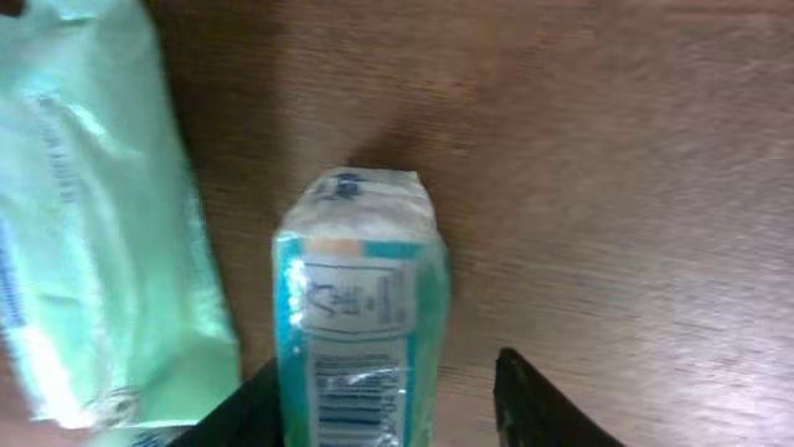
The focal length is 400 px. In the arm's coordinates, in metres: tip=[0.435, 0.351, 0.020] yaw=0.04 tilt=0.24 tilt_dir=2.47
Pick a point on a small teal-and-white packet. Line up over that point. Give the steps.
Small teal-and-white packet: pixel (360, 298)
Spot straight below the gripper: (392, 370)
Error right in the picture ≈ -0.001 m
Error up in the picture ≈ 0.030 m
Picture right, in the arm's axes = (cos(yaw), sin(yaw)) = (cos(0.04), sin(0.04)) = (0.999, 0.040)
Picture up, in the arm's axes = (-sin(yaw), cos(yaw)) = (-0.040, 0.999)
Move = error right × picture right + error up × picture up = -0.001 × (0.999, 0.040) + 0.030 × (-0.040, 0.999) = (-0.002, 0.030) m
Target = tip + move = (0.435, 0.351) + (-0.002, 0.030) = (0.433, 0.381) m
Distance to move = √((-0.002)² + 0.030²) = 0.030 m
Already lined up (within 0.02 m)? 0.030 ≥ 0.02, so no
